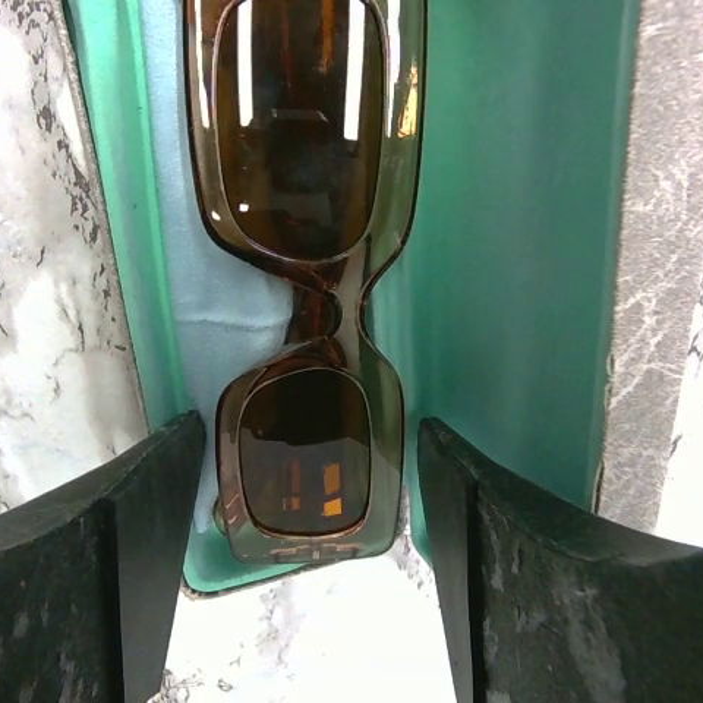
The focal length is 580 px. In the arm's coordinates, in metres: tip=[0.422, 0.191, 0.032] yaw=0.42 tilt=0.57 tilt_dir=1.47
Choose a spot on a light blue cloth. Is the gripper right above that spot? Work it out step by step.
Light blue cloth: at (230, 308)
Spot straight below the gripper: (305, 430)
Error right in the image ≈ -0.014 m
Error up in the image ≈ 0.032 m
Image right, in the arm's axes = (cos(yaw), sin(yaw)) = (cos(0.42), sin(0.42)) = (0.913, 0.408)
Image up, in the arm's axes = (-sin(yaw), cos(yaw)) = (-0.408, 0.913)
Move = error right × image right + error up × image up = -0.014 × (0.913, 0.408) + 0.032 × (-0.408, 0.913) = (-0.026, 0.024) m
Goal = tip + move = (0.422, 0.191) + (-0.026, 0.024) = (0.396, 0.215) m
Distance to move = √((-0.026)² + 0.024²) = 0.035 m
Lined up (within 0.02 m)? 0.035 ≥ 0.02, so no
